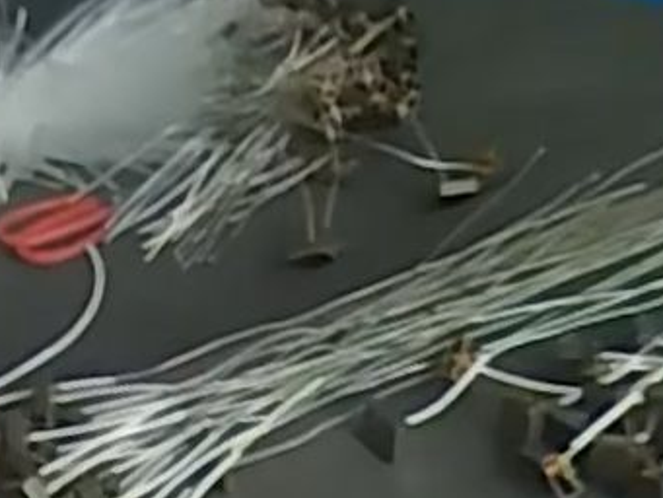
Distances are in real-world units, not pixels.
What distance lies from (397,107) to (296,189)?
0.190 m

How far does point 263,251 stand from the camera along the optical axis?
3.407 feet

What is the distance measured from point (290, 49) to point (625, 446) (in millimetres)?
612

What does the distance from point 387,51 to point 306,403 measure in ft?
1.524

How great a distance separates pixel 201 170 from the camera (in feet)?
3.756

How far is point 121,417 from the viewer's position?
80.3 centimetres

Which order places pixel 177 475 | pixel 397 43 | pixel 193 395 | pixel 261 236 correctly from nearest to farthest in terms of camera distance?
1. pixel 177 475
2. pixel 193 395
3. pixel 261 236
4. pixel 397 43

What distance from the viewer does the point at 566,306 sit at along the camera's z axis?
912 mm

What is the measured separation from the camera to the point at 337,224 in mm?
1115

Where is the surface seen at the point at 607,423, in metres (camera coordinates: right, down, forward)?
(0.157, 0.100, 0.775)

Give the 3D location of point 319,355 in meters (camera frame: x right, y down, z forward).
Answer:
(-0.008, 0.070, 0.883)

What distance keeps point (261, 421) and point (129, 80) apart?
484mm

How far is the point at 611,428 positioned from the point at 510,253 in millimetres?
256

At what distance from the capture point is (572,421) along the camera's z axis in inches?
30.92

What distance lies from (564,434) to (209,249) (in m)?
0.372

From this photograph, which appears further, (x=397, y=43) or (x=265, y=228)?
(x=397, y=43)

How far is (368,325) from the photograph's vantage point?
921 mm

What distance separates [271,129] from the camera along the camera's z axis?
1.126 m

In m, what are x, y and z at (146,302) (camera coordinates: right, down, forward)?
(-0.149, 0.043, 1.068)

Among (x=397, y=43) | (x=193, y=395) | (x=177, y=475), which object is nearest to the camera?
(x=177, y=475)

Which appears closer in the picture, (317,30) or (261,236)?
(261,236)

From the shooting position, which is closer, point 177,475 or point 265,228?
point 177,475

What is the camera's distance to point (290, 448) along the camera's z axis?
804 millimetres
